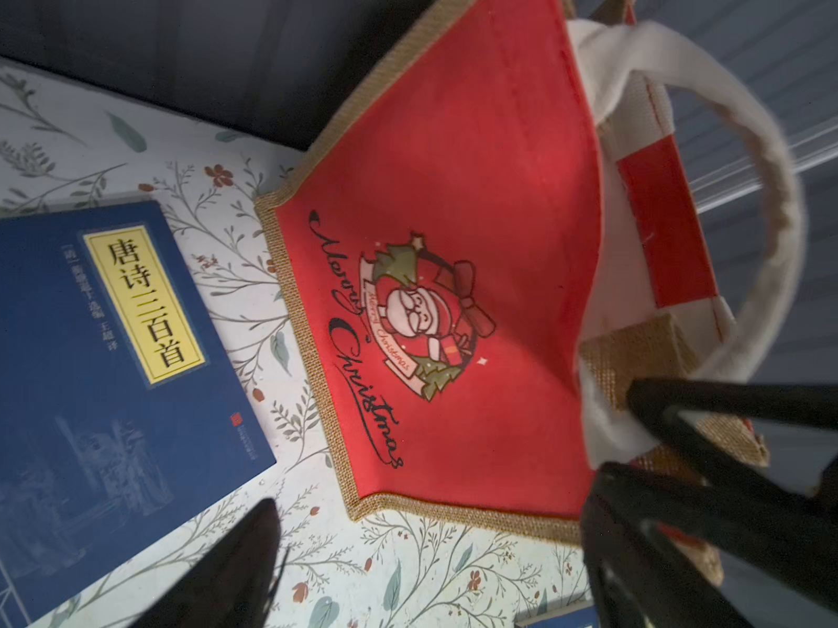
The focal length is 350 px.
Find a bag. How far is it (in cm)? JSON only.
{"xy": [453, 214], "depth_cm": 16.9}
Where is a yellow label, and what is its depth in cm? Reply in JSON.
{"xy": [122, 249], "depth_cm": 21.9}
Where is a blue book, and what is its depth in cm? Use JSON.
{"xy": [94, 433], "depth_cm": 19.3}
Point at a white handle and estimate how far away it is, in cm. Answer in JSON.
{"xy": [614, 51], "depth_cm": 12.4}
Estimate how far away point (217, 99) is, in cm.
28.2
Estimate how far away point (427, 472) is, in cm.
22.2
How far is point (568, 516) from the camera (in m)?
0.168
